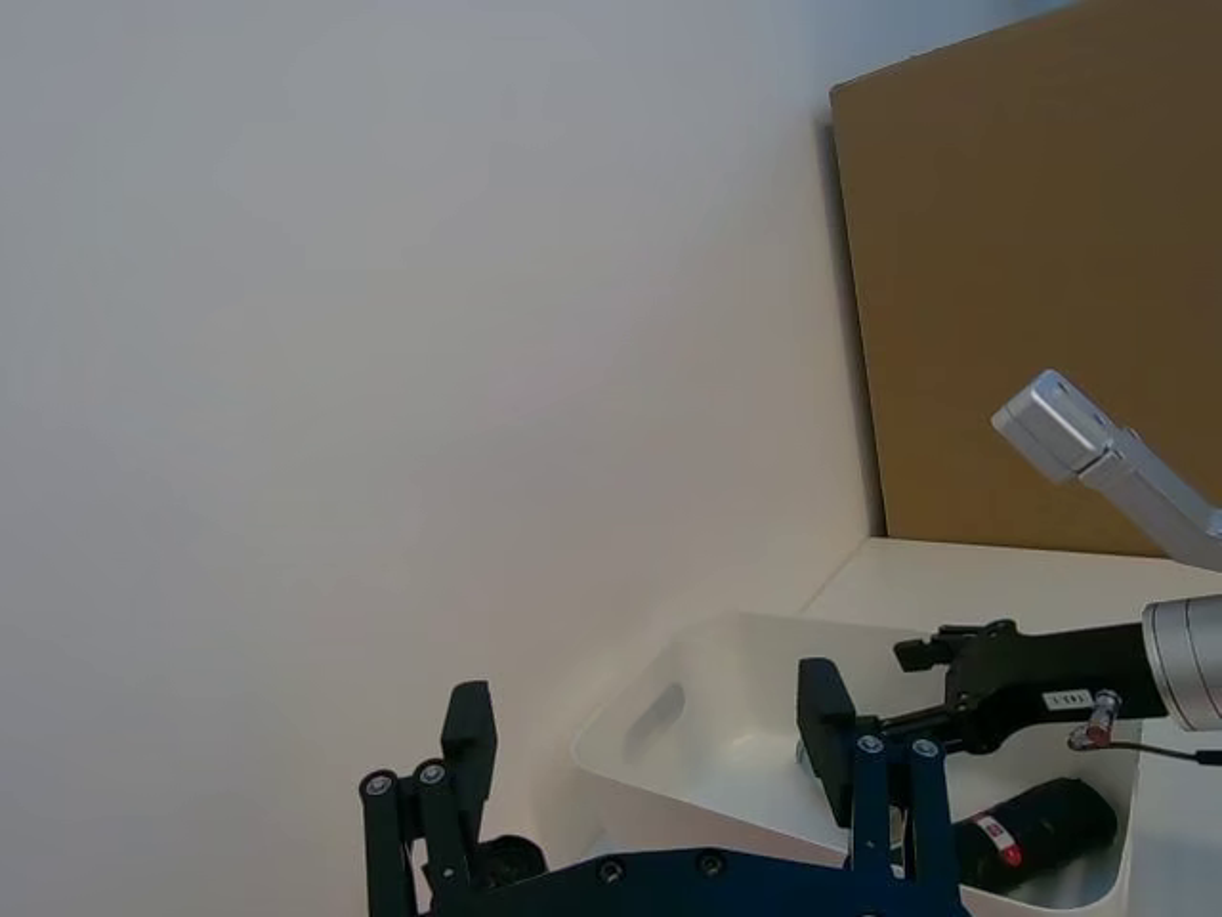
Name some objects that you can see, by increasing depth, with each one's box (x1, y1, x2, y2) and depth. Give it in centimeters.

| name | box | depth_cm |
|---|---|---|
| black cylindrical bottle | [955, 778, 1117, 894] | 45.1 |
| white plastic bin | [573, 613, 1136, 917] | 59.1 |
| brown cardboard box | [832, 0, 1222, 554] | 74.0 |

